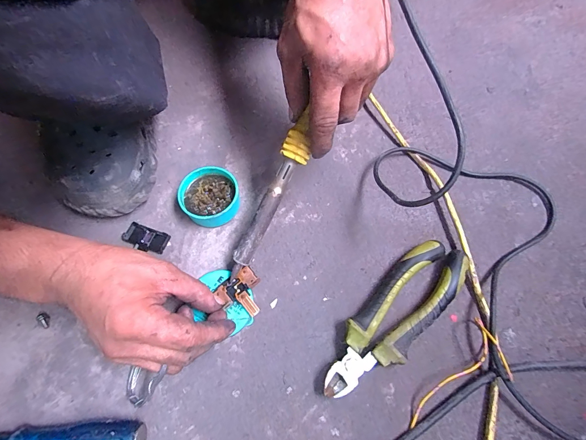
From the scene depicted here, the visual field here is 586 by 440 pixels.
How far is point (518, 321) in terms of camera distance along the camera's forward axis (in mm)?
309

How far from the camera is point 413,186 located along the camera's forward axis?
14.40 inches

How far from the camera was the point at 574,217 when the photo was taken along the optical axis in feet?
1.15

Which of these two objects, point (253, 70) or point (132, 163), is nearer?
point (132, 163)

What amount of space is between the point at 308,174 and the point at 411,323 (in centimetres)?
18.8

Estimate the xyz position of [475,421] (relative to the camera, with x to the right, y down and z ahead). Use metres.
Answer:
(0.157, 0.172, 0.275)

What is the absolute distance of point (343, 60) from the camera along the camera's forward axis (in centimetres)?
22.3

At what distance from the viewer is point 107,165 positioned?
0.31 metres

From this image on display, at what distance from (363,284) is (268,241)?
0.351ft

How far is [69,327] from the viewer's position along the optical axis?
30.6 centimetres

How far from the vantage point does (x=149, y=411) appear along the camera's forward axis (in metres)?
0.28

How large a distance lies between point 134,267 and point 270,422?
0.574 ft

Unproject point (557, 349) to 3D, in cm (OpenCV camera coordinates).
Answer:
(24.7, 12.1, 29.9)

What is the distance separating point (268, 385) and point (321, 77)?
0.26 meters

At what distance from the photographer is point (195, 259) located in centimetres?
33.1

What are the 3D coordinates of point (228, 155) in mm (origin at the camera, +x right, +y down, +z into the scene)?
(-77, -77, 381)

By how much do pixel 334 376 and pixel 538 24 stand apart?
55.5cm

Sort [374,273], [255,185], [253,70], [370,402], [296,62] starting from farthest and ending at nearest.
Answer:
[253,70]
[255,185]
[374,273]
[370,402]
[296,62]

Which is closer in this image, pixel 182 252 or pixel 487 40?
pixel 182 252

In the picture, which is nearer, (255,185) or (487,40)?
(255,185)

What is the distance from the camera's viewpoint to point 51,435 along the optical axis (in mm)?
257

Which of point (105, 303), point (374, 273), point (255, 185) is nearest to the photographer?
point (105, 303)

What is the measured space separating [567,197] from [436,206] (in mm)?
149
